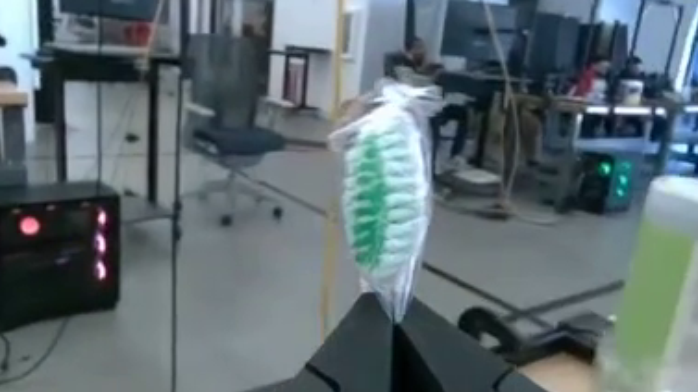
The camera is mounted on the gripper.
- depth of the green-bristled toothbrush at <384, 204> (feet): 0.3
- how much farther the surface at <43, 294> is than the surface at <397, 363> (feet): 6.9
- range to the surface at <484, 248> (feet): 11.9
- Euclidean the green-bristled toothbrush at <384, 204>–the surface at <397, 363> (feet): 0.1
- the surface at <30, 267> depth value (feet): 7.0
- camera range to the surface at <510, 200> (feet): 15.5
